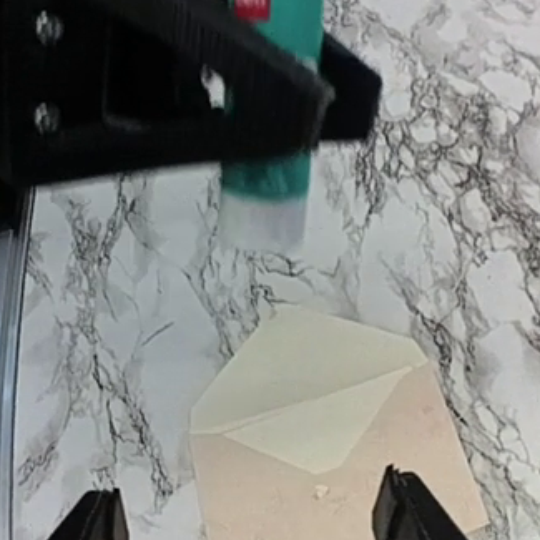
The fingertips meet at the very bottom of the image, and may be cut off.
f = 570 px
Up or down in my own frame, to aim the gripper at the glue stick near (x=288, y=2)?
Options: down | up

up

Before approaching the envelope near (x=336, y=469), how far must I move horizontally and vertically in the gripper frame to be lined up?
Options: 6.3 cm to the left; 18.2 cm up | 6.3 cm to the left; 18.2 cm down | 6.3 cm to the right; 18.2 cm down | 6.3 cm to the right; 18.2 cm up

6.3 cm to the right; 18.2 cm down

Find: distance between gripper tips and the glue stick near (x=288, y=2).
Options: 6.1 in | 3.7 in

3.7 in

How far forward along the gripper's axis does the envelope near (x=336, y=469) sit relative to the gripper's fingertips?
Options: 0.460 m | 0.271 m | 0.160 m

0.160 m

